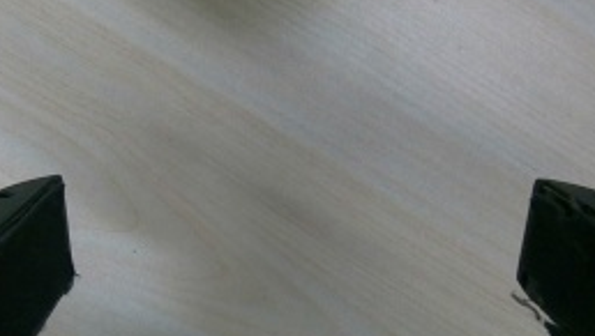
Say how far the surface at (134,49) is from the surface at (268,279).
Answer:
It comes to 8.3 centimetres.
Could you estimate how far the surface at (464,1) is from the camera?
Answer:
Looks like 16.7 centimetres.
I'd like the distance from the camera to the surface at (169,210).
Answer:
Estimated at 15.2 centimetres.
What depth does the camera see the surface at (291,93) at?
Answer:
It's roughly 15.8 centimetres from the lens.
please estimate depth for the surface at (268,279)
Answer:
15.7 centimetres, roughly.
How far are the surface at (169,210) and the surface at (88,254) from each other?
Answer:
About 2.8 centimetres.
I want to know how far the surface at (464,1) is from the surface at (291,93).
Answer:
~6.4 centimetres
